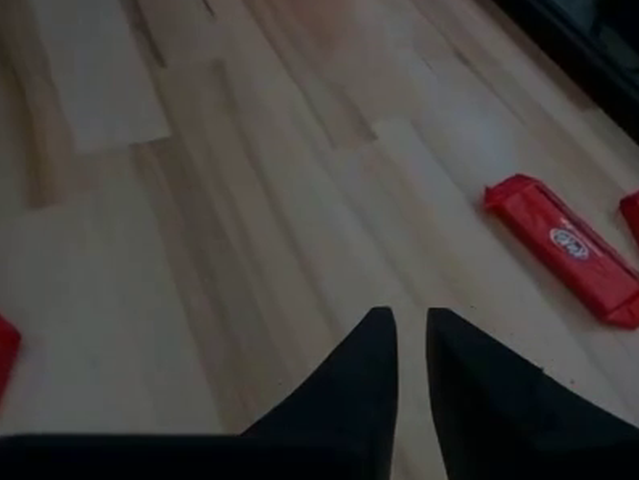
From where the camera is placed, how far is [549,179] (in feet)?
0.885

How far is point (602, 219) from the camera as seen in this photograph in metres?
0.258

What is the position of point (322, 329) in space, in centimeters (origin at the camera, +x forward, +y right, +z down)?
(20.3, 0.2, 3.4)

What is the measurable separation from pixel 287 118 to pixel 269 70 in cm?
3.9

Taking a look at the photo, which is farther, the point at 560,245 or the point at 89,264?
the point at 560,245

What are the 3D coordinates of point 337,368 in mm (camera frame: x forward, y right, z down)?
(76, 3, 19)

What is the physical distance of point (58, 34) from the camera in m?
0.284

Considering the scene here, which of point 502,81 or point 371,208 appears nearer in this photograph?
point 371,208

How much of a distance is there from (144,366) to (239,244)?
61mm

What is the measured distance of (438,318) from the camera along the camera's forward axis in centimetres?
10.0

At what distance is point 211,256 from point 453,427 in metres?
0.148

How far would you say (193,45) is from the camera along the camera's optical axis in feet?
0.965

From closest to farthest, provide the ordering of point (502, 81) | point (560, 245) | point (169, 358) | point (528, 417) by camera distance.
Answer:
point (528, 417) < point (169, 358) < point (560, 245) < point (502, 81)

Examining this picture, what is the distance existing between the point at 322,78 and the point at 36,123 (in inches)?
5.62

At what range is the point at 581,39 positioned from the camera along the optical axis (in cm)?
33.2

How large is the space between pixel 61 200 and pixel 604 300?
9.14 inches

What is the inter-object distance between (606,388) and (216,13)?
28.6 centimetres

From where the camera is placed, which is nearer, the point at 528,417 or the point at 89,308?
the point at 528,417

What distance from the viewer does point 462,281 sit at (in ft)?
0.736

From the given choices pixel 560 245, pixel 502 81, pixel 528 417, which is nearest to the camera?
pixel 528 417

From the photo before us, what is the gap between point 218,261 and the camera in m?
0.215

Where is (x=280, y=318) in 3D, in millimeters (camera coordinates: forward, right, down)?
(204, -14, 30)

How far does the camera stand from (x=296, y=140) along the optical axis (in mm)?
262
